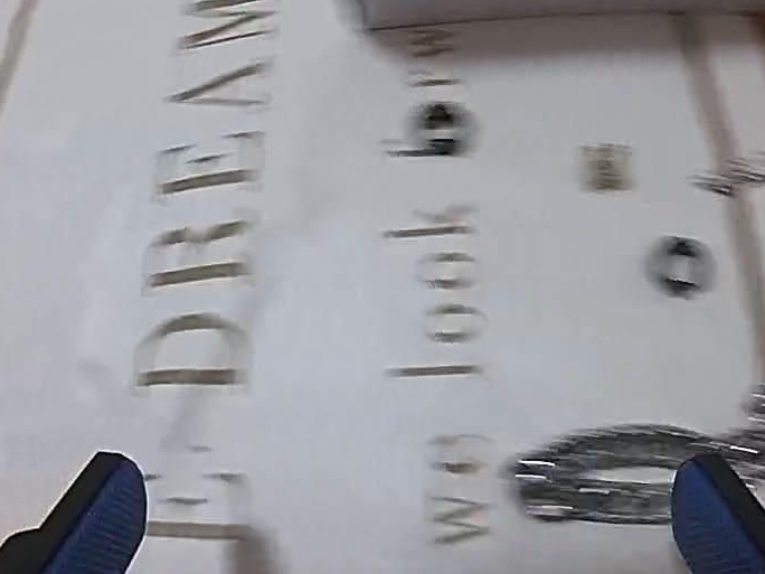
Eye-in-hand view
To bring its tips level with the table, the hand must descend 0.8 inches.
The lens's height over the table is 6.0 inches.
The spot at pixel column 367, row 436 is 0.0 inches above the table.
